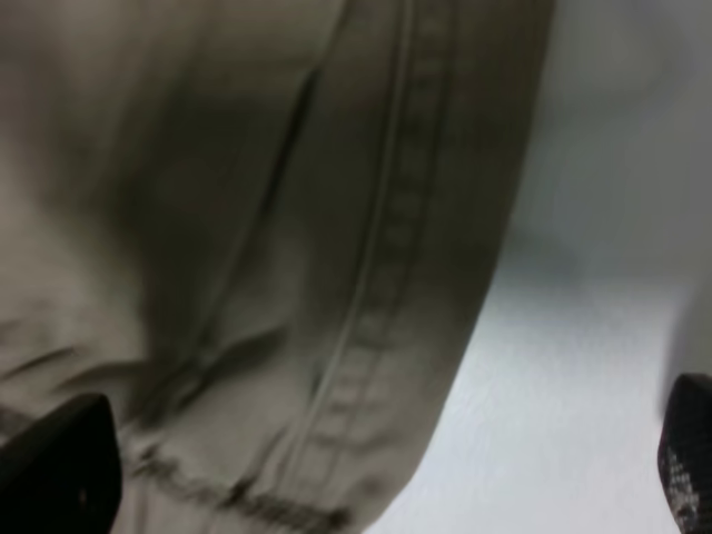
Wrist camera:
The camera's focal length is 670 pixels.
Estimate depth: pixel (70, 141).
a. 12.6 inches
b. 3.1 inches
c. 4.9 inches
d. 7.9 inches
c
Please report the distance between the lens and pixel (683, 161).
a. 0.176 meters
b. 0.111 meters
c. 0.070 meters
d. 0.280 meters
b
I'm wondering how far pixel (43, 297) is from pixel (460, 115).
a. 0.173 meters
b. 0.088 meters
b
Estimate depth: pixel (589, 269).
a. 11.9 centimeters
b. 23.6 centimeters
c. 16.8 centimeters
a
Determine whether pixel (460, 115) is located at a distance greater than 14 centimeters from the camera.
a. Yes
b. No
b
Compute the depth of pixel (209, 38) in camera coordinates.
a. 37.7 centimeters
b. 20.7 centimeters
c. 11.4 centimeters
c
